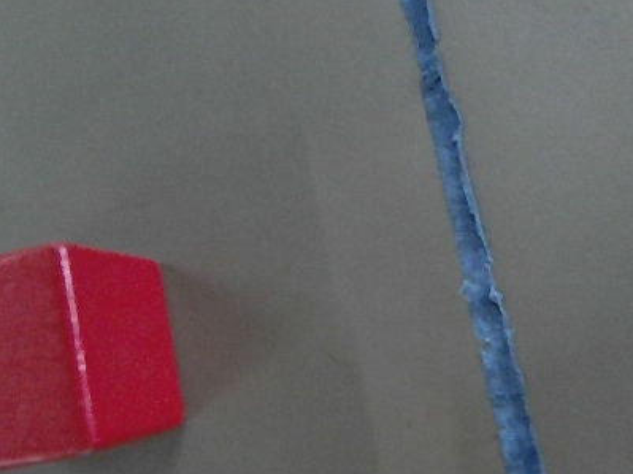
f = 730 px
[INFO] true distance the spot at pixel [146, 335] to the spot at pixel [459, 376] (cm): 8.6
[INFO] viewer distance to the spot at pixel [524, 81] (cm): 20.2
[INFO] the spot at pixel [191, 430] camera distance (cm): 21.5
[INFO] distance camera to the spot at pixel [197, 26] (cm): 22.9
[INFO] distance camera to the spot at pixel [108, 463] (cm): 22.1
